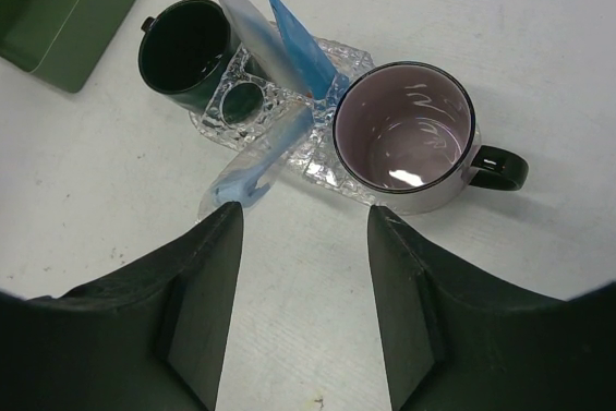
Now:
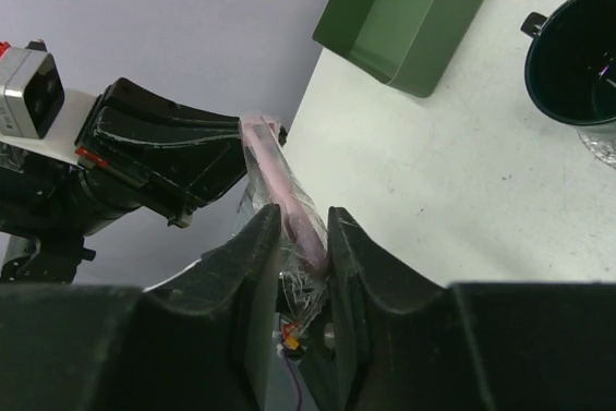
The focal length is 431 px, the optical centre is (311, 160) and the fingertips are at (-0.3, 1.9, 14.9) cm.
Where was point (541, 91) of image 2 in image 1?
[150, 73]
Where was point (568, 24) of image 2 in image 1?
[170, 27]
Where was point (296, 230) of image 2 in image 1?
out of view
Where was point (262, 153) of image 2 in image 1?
out of view
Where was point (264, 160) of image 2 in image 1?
out of view
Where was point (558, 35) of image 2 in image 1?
[163, 34]
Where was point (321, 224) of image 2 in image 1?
out of view
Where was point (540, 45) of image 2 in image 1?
[149, 38]
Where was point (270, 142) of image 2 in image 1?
out of view
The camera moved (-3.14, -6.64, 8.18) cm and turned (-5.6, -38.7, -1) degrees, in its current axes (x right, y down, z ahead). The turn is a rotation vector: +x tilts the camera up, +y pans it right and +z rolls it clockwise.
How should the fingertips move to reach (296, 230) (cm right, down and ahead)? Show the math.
Same point in image 1: out of view, so can't triangulate
Estimated depth ≈ 16.1 cm
Right of the camera = (x - centre x) · depth / focal length = (296 - 311) · 16.1 / 431 = -0.6 cm
Down from the camera = (y - centre y) · depth / focal length = (230 - 160) · 16.1 / 431 = 2.6 cm
From the fingertips = (right, down, depth) - fingertips = (-0.6, 2.6, 16.1) - (-0.3, 1.9, 14.9) = (-0.3, 0.7, 1.2) cm
Between the fingers? maybe
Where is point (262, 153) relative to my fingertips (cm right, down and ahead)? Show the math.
Same point in image 1: out of view, so can't triangulate
Estimated depth ≈ 21.5 cm
Right of the camera = (x - centre x) · depth / focal length = (262 - 311) · 21.5 / 431 = -2.4 cm
Down from the camera = (y - centre y) · depth / focal length = (153 - 160) · 21.5 / 431 = -0.3 cm
From the fingertips = (right, down, depth) - fingertips = (-2.4, -0.3, 21.5) - (-0.3, 1.9, 14.9) = (-2.1, -2.2, 6.6) cm
Between the fingers? no
